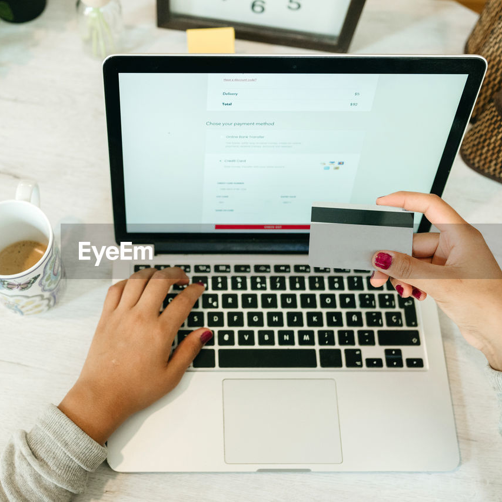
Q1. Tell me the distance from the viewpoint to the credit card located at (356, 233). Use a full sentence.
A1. The credit card located at (356, 233) lies at roughly 25.1 inches from the camera.

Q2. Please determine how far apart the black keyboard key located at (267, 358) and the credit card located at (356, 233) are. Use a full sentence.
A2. The straight-line distance between the black keyboard key located at (267, 358) and the credit card located at (356, 233) is 5.8 inches.

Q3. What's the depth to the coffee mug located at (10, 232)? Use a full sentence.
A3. The coffee mug located at (10, 232) lies at roughly 27.9 inches from the camera.

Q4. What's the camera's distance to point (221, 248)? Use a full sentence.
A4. The depth of point (221, 248) is 29.1 inches.

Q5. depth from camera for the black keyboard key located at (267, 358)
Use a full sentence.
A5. Relative to the camera, the black keyboard key located at (267, 358) sits at a depth of 27.3 inches.

